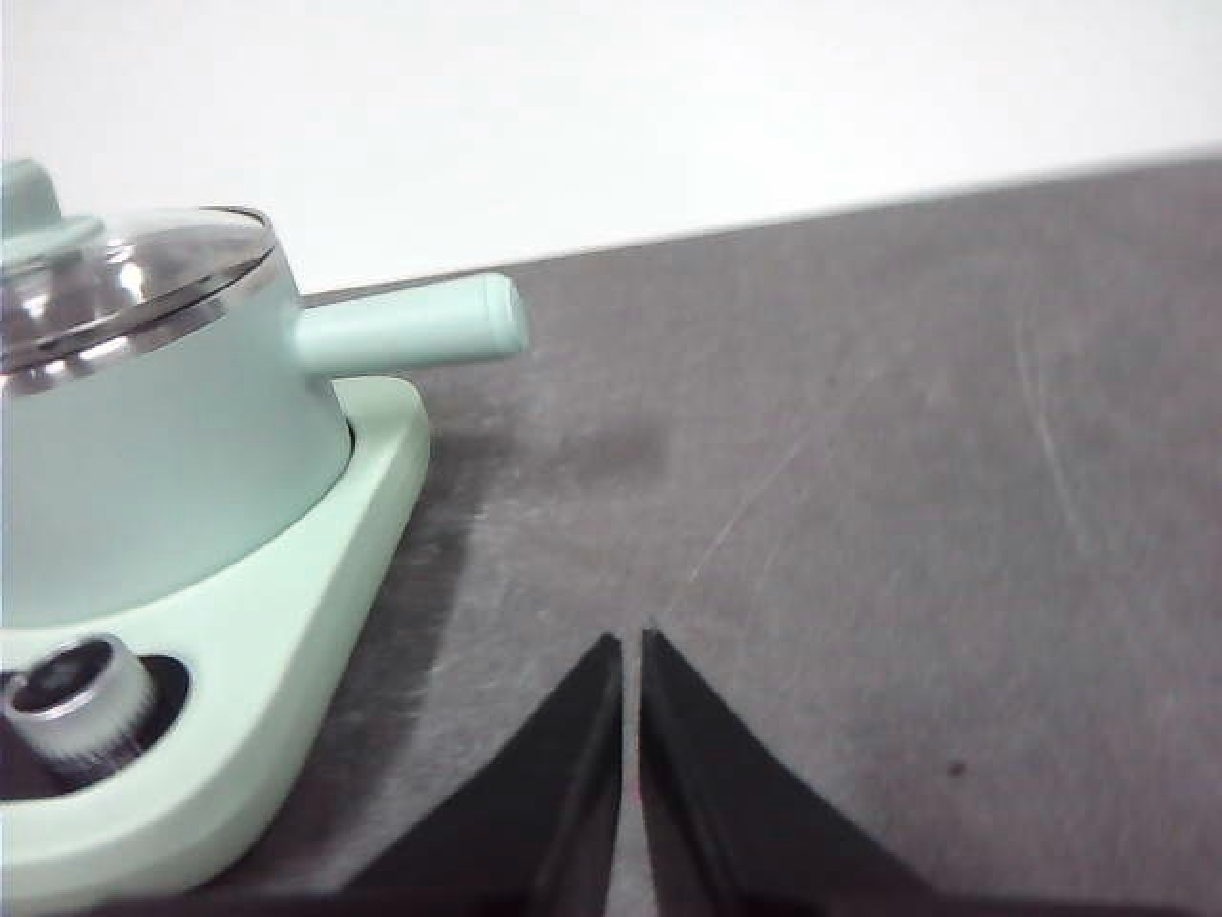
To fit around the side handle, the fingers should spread 3 cm.
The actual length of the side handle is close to 8 cm.
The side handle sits 30 cm from the camera.
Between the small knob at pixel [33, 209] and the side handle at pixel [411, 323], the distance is 13 cm.
